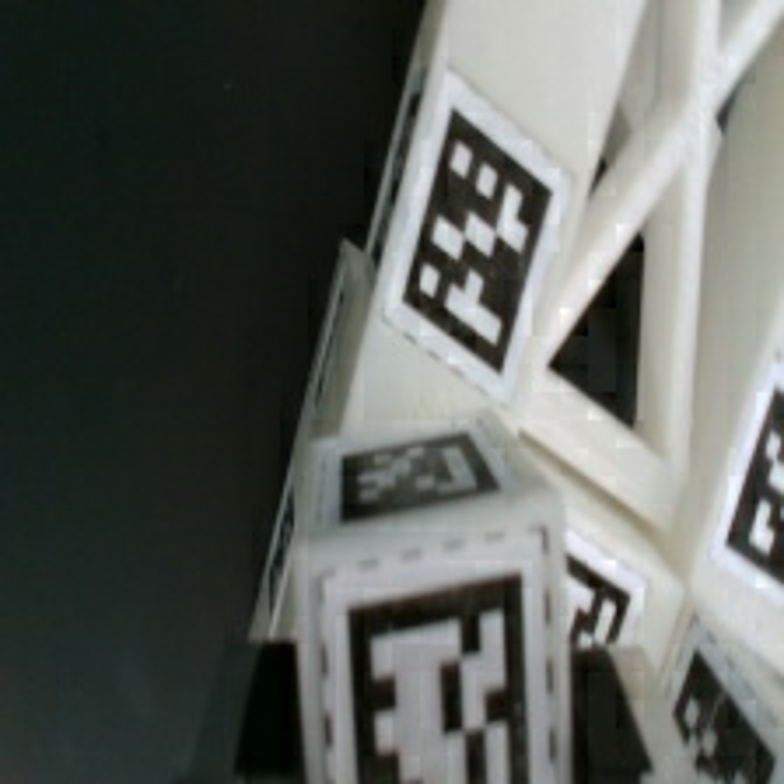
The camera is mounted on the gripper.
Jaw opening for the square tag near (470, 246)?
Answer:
Best guess: 2.7 cm.
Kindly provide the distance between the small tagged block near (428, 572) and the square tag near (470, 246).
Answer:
~4.4 cm
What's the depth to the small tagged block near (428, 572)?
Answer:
The small tagged block near (428, 572) sits about 6.2 cm away.
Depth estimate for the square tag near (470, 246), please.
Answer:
I'd say 9.7 cm.
